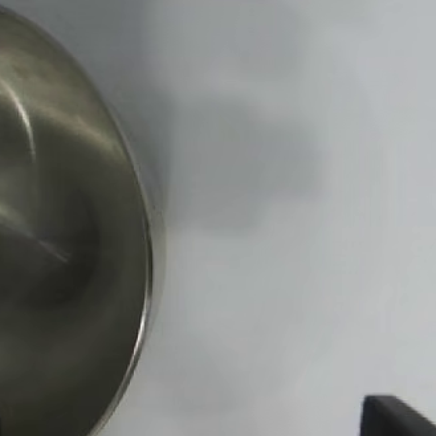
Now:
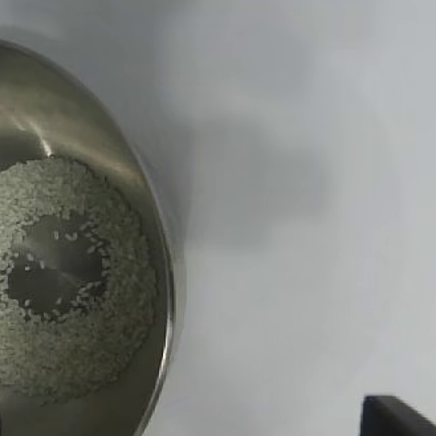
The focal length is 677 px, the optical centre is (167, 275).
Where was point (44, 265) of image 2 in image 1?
[22, 234]
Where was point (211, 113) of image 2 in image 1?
[192, 78]
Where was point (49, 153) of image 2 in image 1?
[26, 118]
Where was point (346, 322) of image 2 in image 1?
[325, 291]
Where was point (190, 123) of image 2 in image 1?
[171, 89]
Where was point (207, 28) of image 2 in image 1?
out of view
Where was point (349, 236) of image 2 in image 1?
[329, 205]
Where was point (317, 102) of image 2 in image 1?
[300, 69]
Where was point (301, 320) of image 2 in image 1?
[281, 289]
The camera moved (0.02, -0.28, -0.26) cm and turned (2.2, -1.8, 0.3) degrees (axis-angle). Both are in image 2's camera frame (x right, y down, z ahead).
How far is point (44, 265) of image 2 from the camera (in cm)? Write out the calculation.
In image 1: (22, 234)
Lens distortion: small
Corrected for the turn = (22, 234) rotated by (-2.2, 1.8, -0.3) degrees = (44, 261)
Parallax in y = 261 − 265 = -4 px, too small to triangulate
Depth by eye ≈ 37.8 cm
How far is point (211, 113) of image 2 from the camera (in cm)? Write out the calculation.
In image 1: (192, 78)
Lens distortion: small
Corrected for the turn = (192, 78) rotated by (-2.2, 1.8, -0.3) degrees = (212, 105)
Parallax in y = 105 − 113 = -8 px, too small to triangulate
Depth by eye ≈ 34.7 cm
